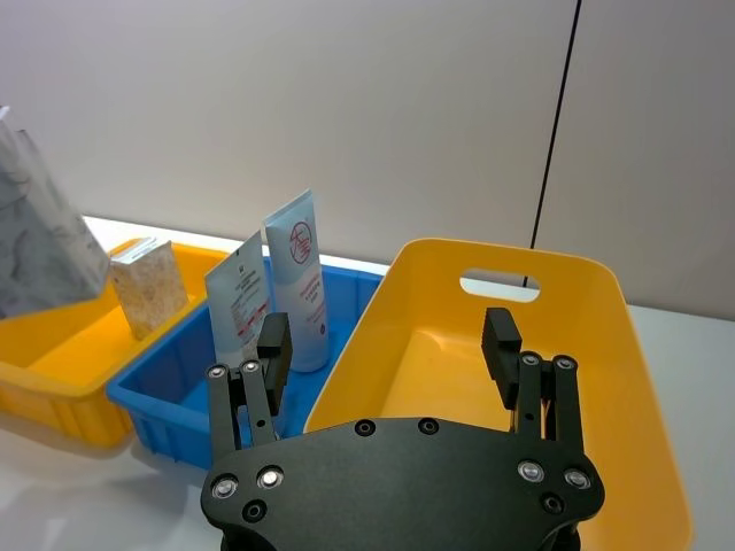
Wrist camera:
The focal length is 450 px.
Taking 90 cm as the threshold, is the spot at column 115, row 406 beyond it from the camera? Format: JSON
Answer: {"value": false}
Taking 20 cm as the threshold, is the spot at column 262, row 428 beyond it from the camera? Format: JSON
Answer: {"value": false}
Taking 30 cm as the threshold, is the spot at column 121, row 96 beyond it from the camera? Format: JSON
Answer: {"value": true}
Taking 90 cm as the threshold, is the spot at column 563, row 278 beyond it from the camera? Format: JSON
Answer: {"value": false}
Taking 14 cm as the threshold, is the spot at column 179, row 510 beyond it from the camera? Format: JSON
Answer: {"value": true}
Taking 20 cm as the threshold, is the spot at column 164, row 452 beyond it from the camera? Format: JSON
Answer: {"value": true}
